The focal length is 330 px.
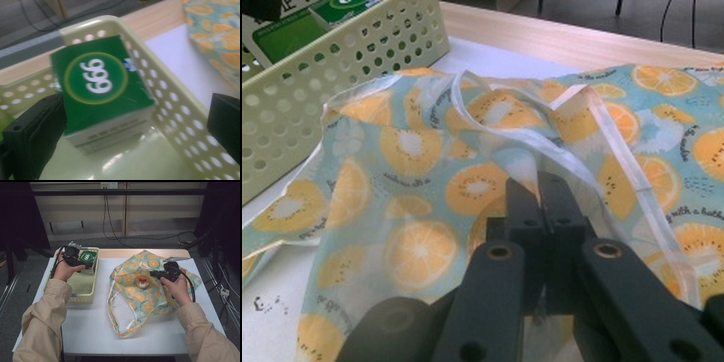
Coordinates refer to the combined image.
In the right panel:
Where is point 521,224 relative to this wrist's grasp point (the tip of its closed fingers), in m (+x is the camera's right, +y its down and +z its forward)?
(-0.006, 0.002, -0.029)

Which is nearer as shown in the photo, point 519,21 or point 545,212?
point 545,212

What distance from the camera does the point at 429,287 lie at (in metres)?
0.197

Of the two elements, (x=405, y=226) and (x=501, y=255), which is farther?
(x=405, y=226)

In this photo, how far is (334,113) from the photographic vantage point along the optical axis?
20.3 cm

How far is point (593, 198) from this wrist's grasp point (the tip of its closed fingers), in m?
0.032

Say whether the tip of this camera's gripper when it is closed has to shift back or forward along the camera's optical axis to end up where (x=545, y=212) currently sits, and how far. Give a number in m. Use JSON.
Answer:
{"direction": "back", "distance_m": 0.024}

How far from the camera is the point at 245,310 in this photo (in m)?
0.222

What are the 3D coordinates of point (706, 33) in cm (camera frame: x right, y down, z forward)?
(95.6, -62.8, 133.1)

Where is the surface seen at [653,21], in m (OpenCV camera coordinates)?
(0.802, -0.745, 1.477)

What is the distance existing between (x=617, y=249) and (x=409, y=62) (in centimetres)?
31.6

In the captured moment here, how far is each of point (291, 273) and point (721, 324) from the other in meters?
0.251

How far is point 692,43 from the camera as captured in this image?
131.8cm

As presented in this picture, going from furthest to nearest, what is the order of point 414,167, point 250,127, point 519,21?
point 519,21, point 250,127, point 414,167

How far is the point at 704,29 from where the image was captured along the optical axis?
1351 millimetres

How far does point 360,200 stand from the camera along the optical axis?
0.708 ft

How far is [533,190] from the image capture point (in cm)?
10.3

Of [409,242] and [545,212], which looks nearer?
[545,212]

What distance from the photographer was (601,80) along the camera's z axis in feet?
0.898

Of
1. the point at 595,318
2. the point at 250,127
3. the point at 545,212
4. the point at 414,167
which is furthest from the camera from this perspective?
the point at 250,127

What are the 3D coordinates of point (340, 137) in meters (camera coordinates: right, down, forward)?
(-0.090, -0.027, 0.212)

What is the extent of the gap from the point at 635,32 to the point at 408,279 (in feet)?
5.379

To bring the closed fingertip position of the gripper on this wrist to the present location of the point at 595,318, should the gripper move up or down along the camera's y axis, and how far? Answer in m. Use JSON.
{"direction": "down", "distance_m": 0.020}

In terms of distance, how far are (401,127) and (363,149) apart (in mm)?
36

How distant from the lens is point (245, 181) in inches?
10.77

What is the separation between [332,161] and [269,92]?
8.6cm

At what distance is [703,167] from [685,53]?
0.572 ft
